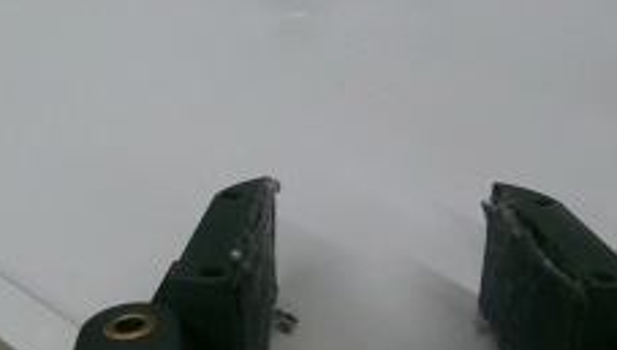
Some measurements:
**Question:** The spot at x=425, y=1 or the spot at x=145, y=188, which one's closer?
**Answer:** The spot at x=145, y=188 is the nearer one.

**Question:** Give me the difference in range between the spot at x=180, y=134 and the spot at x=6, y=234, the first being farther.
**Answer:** by 2.6 centimetres

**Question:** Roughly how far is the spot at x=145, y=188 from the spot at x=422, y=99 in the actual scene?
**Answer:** I get 7.8 centimetres.

